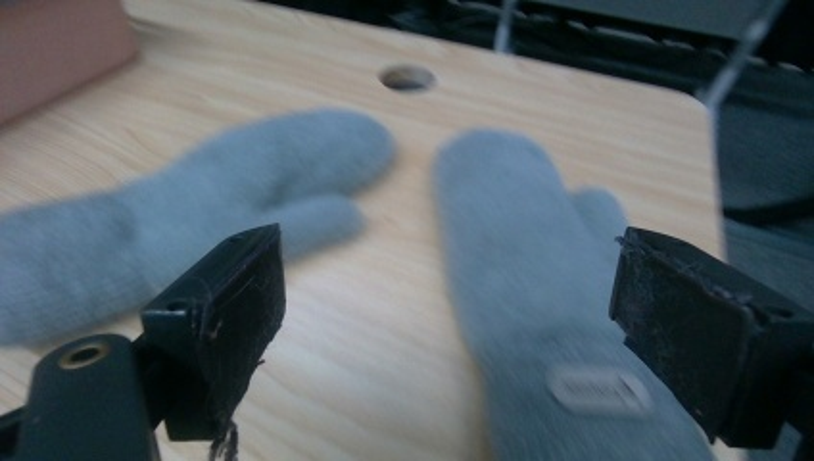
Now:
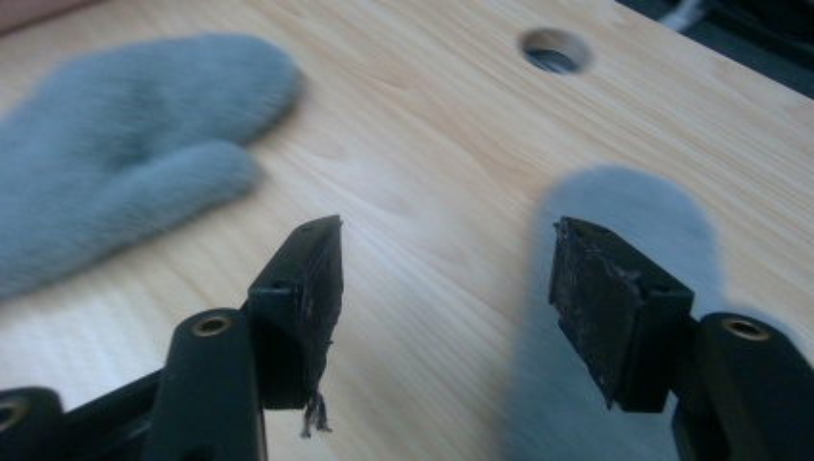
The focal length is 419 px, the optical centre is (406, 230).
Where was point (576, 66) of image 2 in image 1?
[426, 85]
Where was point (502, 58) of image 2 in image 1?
[371, 92]
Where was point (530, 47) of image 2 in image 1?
[389, 80]
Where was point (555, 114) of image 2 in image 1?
[423, 117]
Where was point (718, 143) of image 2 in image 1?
[535, 107]
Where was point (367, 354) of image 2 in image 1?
[348, 301]
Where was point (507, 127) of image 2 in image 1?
[392, 134]
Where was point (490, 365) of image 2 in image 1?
[438, 279]
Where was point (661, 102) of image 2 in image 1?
[490, 92]
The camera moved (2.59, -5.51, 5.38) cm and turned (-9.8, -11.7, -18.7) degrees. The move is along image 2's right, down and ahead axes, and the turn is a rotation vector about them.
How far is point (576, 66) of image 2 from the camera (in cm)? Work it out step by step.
Match in image 1: (426, 85)
Lens distortion: small
With the camera's turn undone = (426, 85) rotated by (9.8, 11.7, 18.7) degrees = (582, 22)
Shift in y = 22 − 66 = -44 px
Pixels from centre = 22 − 230 = -208 px
Depth = (focal length × move down − pixels from centre × move ahead) / shift = (419 × (-5.51) − (-208) × 5.38) / (-44) = (-2308.69 − (-1119.04)) / (-44) = -1189.65 / (-44) = 27.0 cm
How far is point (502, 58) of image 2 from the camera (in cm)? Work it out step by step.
Match in image 1: (371, 92)
Lens distortion: small
With the camera's turn undone = (371, 92) rotated by (9.8, 11.7, 18.7) degrees = (519, 15)
Shift in y = 15 − 58 = -43 px
Pixels from centre = 15 − 230 = -215 px
Depth = (focal length × move down − pixels from centre × move ahead) / shift = (419 × (-5.51) − (-215) × 5.38) / (-43) = (-2308.69 − (-1156.7)) / (-43) = -1151.99 / (-43) = 26.8 cm
